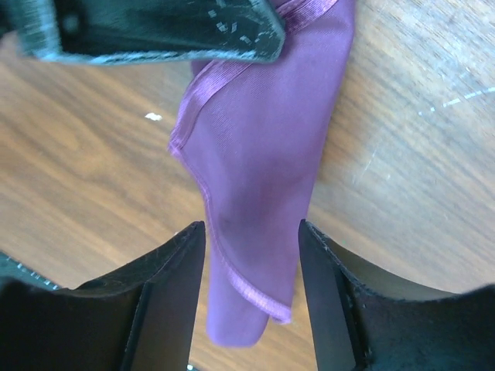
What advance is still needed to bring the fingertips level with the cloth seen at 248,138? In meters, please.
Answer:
0.035 meters
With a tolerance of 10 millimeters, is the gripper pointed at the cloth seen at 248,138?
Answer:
No
